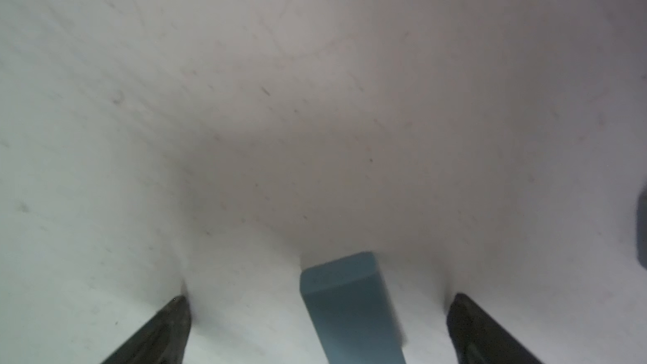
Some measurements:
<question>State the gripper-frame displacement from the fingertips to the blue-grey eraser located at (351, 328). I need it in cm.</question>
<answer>0.9 cm right, then 0.0 cm down, then 0.6 cm back</answer>
